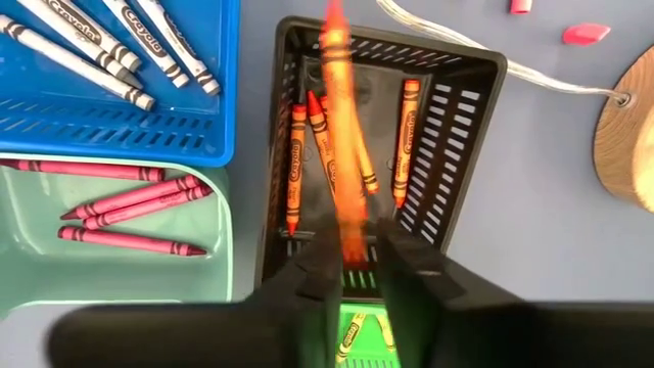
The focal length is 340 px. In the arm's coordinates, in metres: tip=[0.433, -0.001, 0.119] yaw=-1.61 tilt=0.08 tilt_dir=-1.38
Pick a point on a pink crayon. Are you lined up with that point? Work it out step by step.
Pink crayon: at (72, 233)
Where the gripper would land: (330, 154)
Offset right in the picture ~ -0.168 m
Offset up in the picture ~ -0.048 m
Picture right, in the arm's axes = (cos(yaw), sin(yaw)) = (cos(-1.61), sin(-1.61)) = (-0.039, -0.999)
Picture up, in the arm's axes = (-sin(yaw), cos(yaw)) = (0.999, -0.039)
Move = offset right * picture right + offset up * picture up = -0.168 * (-0.039, -0.999) + (-0.048) * (0.999, -0.039) = (-0.041, 0.170) m
Target = tip + move = (0.433, -0.001) + (-0.041, 0.170) = (0.392, 0.169) m
Distance to move = sqrt((-0.041)**2 + 0.170**2) = 0.175 m
Lined up (within 0.02 m)? 0.175 >= 0.02, so no
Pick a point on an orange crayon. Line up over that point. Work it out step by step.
Orange crayon: at (412, 85)
Where the gripper would land: (330, 154)
Offset right in the picture ~ 0.049 m
Offset up in the picture ~ 0.043 m
Picture right, in the arm's axes = (cos(yaw), sin(yaw)) = (cos(-1.61), sin(-1.61)) = (-0.039, -0.999)
Picture up, in the arm's axes = (-sin(yaw), cos(yaw)) = (0.999, -0.039)
Move = offset right * picture right + offset up * picture up = 0.049 * (-0.039, -0.999) + 0.043 * (0.999, -0.039) = (0.041, -0.051) m
Target = tip + move = (0.433, -0.001) + (0.041, -0.051) = (0.474, -0.052) m
Distance to move = sqrt(0.041**2 + (-0.051)**2) = 0.065 m
Already lined up (within 0.02 m)? 0.065 >= 0.02, so no
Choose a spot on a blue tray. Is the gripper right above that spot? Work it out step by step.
Blue tray: at (64, 118)
Where the gripper would land: (330, 154)
Offset right in the picture ~ -0.141 m
Offset up in the picture ~ 0.028 m
Picture right, in the arm's axes = (cos(yaw), sin(yaw)) = (cos(-1.61), sin(-1.61)) = (-0.039, -0.999)
Picture up, in the arm's axes = (-sin(yaw), cos(yaw)) = (0.999, -0.039)
Move = offset right * picture right + offset up * picture up = -0.141 * (-0.039, -0.999) + 0.028 * (0.999, -0.039) = (0.033, 0.140) m
Target = tip + move = (0.433, -0.001) + (0.033, 0.140) = (0.466, 0.139) m
Distance to move = sqrt(0.033**2 + 0.140**2) = 0.144 m
Lined up (within 0.02 m)? 0.144 >= 0.02, so no
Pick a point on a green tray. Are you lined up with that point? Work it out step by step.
Green tray: at (55, 270)
Where the gripper would land: (330, 154)
Offset right in the picture ~ -0.180 m
Offset up in the picture ~ -0.071 m
Picture right, in the arm's axes = (cos(yaw), sin(yaw)) = (cos(-1.61), sin(-1.61)) = (-0.039, -0.999)
Picture up, in the arm's axes = (-sin(yaw), cos(yaw)) = (0.999, -0.039)
Move = offset right * picture right + offset up * picture up = -0.180 * (-0.039, -0.999) + (-0.071) * (0.999, -0.039) = (-0.064, 0.183) m
Target = tip + move = (0.433, -0.001) + (-0.064, 0.183) = (0.369, 0.182) m
Distance to move = sqrt((-0.064)**2 + 0.183**2) = 0.194 m
Lined up (within 0.02 m)? 0.194 >= 0.02, so no
